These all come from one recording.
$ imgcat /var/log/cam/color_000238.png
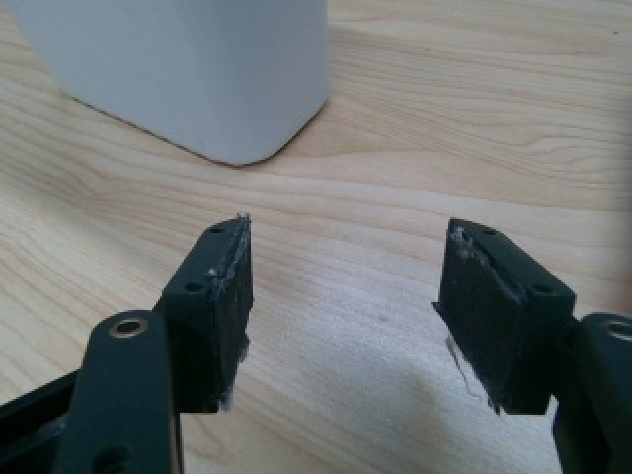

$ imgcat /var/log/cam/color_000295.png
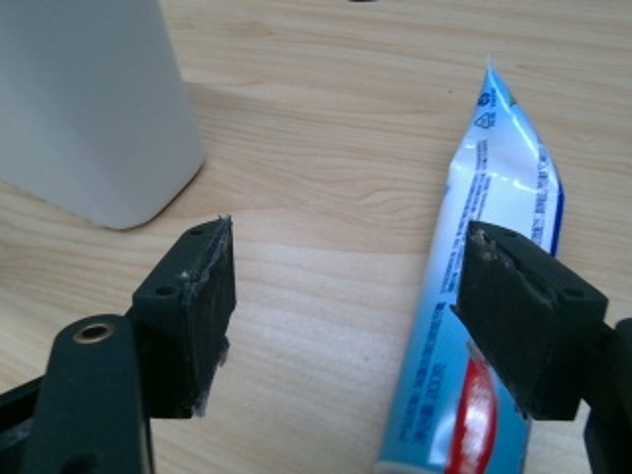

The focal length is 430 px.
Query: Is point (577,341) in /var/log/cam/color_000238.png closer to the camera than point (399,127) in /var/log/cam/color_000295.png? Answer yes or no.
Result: Yes
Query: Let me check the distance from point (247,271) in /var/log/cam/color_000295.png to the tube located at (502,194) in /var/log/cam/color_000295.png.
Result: 11.0 cm
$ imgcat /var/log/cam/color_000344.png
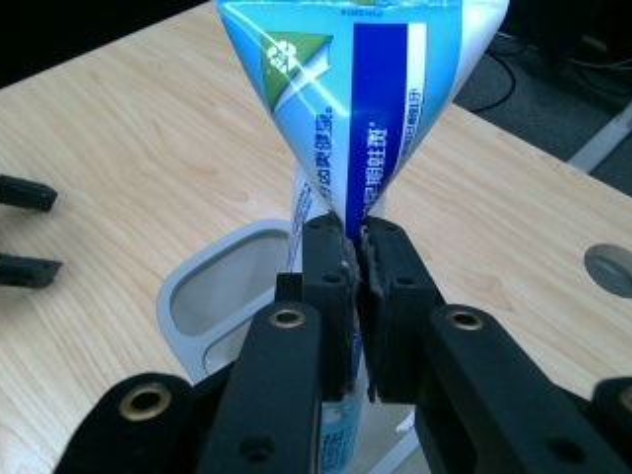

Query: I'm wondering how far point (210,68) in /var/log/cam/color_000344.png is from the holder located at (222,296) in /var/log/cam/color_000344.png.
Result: 33.3 cm
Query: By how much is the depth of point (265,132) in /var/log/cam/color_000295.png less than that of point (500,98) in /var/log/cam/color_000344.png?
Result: 122.9 cm
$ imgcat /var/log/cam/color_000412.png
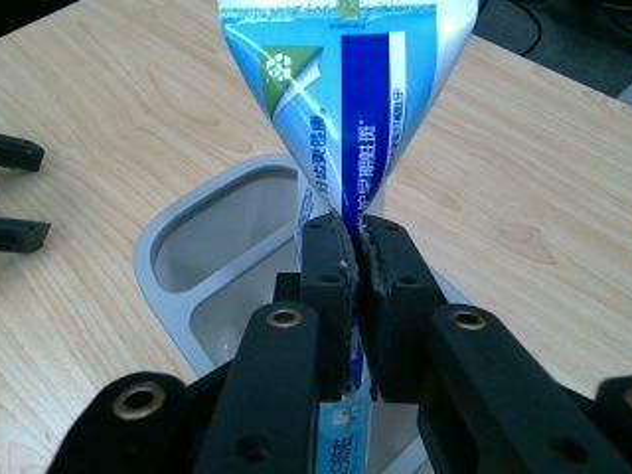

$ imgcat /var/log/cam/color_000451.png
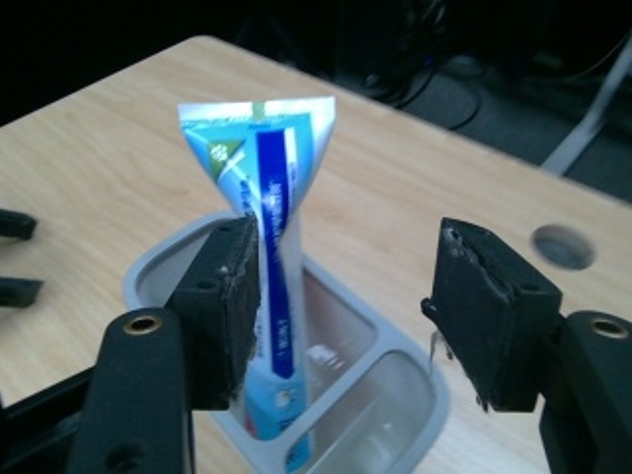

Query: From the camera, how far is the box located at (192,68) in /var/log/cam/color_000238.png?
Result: 14.0 cm
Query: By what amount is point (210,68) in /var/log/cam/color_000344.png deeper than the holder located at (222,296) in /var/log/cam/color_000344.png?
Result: 25.1 cm
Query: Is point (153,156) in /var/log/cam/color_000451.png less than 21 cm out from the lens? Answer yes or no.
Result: No
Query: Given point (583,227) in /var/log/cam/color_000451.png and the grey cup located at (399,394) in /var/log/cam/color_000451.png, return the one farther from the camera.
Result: Point (583,227) in /var/log/cam/color_000451.png
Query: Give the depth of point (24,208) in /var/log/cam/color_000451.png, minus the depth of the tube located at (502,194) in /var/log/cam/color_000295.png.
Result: 21.6 cm
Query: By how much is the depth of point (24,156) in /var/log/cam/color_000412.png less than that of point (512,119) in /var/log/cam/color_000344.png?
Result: 111.7 cm
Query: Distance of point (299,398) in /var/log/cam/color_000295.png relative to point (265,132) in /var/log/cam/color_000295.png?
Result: 15.1 cm
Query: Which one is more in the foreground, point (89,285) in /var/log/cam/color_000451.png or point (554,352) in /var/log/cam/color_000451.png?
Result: Point (554,352) in /var/log/cam/color_000451.png
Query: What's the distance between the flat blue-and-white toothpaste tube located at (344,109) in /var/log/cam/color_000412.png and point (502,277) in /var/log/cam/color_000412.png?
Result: 21.6 cm
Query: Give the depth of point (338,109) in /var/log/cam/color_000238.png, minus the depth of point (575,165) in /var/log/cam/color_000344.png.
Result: -106.7 cm
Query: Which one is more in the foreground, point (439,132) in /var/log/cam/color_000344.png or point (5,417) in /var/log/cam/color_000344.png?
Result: Point (5,417) in /var/log/cam/color_000344.png
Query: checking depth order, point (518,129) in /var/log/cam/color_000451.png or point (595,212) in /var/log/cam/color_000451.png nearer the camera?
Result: Point (595,212) in /var/log/cam/color_000451.png
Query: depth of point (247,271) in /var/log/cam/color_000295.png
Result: 18.9 cm
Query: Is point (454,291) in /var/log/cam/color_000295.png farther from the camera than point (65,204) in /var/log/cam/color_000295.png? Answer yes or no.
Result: No
